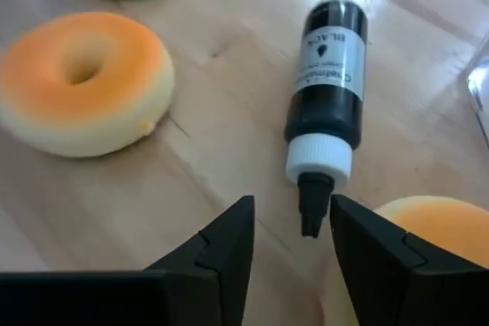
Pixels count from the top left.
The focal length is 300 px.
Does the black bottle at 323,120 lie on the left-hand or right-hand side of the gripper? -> Right
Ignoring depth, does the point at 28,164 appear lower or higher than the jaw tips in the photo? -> Higher
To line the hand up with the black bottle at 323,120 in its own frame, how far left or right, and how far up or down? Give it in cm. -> Right by 1.1 centimetres; up by 2.9 centimetres
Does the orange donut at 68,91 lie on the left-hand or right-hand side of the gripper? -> Left
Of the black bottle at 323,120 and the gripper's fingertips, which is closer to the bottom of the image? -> The gripper's fingertips
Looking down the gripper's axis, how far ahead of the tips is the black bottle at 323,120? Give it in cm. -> 2.5 centimetres
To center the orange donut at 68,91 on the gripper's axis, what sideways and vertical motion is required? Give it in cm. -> Left by 10.3 centimetres; up by 3.9 centimetres
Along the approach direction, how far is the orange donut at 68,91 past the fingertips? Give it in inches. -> 1.6 inches
